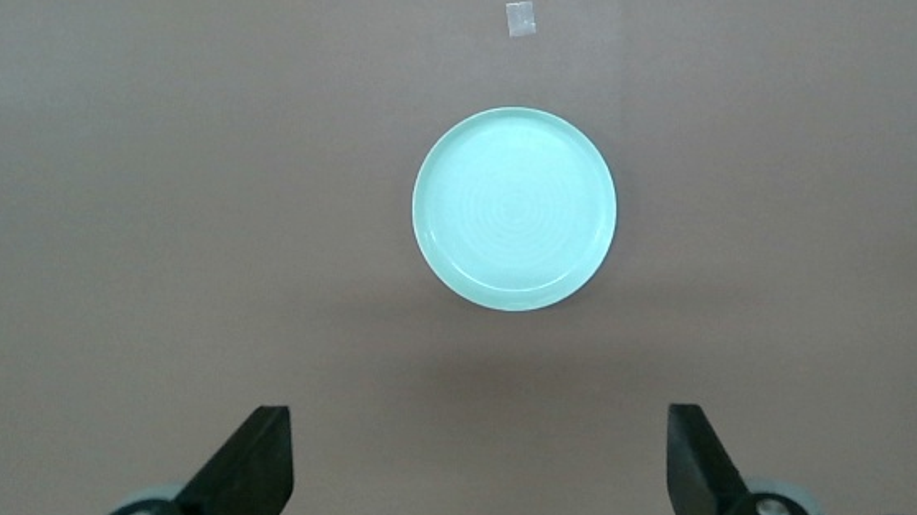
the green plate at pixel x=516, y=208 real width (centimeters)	18.3
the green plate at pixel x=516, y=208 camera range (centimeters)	57.9
